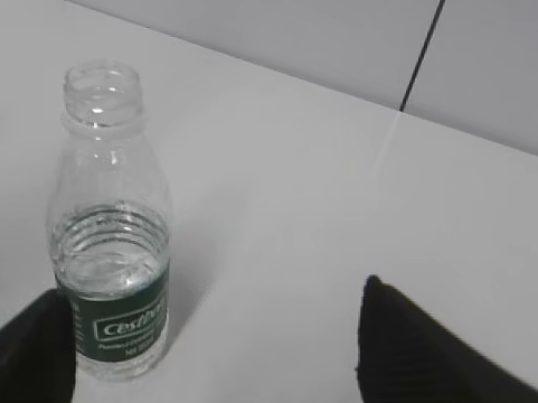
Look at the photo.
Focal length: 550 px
how far is the bottle off the gripper centerline, left or right? Answer in a sentence.
Answer:
The TCP must translate sideways to align with the bottle, by 43 mm left.
How far ahead along the tool axis is the bottle from the TCP? Answer in a sentence.
Answer:
In the pointing direction, the distance still to close between the jaws and the bottle is 111 mm.
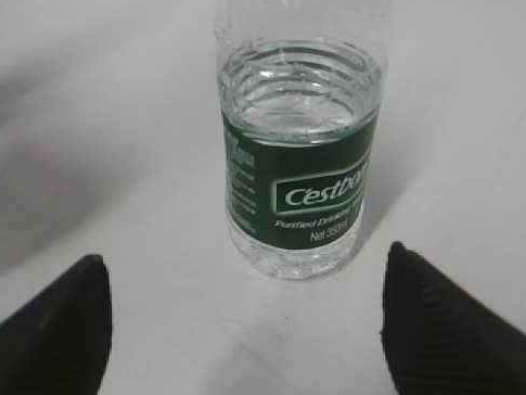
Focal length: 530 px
how far is the bottle at pixel (x=302, y=24) off the gripper centerline, left or right? Answer in a sentence.
Answer:
The TCP must translate sideways to align with the bottle at pixel (x=302, y=24), by 44 mm right.
How far ahead along the tool axis is the bottle at pixel (x=302, y=24) from the TCP? Answer in a sentence.
Answer:
In the pointing direction, the distance still to close between the jaws and the bottle at pixel (x=302, y=24) is 293 mm.
